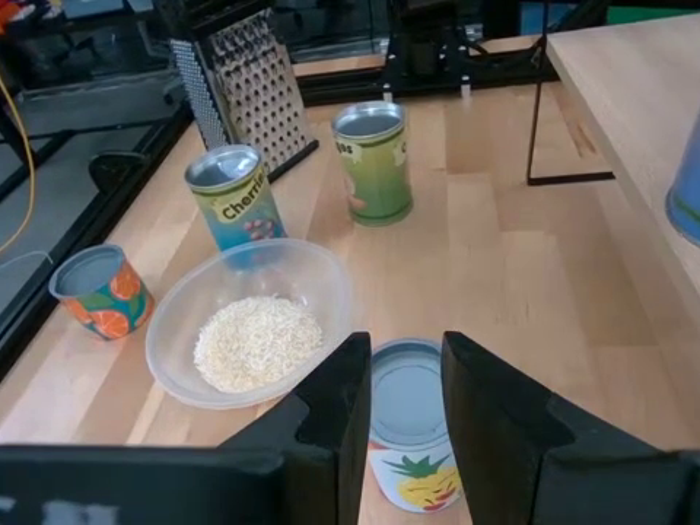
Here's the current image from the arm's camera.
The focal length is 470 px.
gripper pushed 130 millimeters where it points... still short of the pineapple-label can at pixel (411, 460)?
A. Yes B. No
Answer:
B
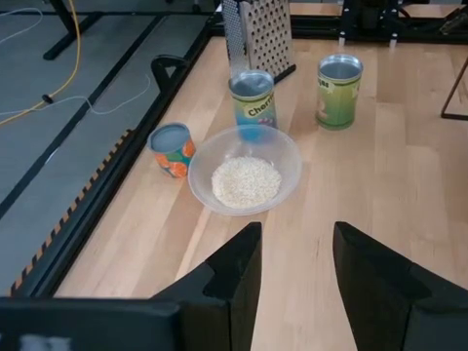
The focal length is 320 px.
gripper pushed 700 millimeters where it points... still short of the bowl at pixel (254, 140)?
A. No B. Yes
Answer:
A
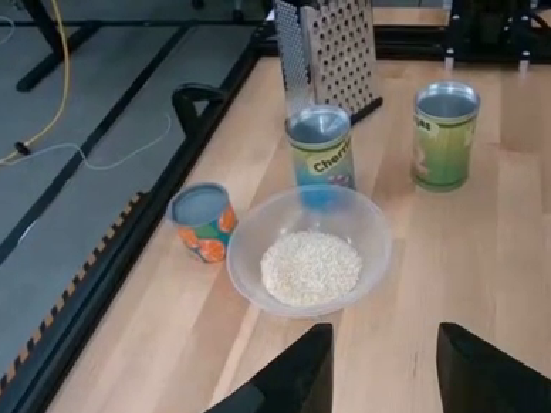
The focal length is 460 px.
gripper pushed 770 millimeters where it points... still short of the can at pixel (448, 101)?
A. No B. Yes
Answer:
A
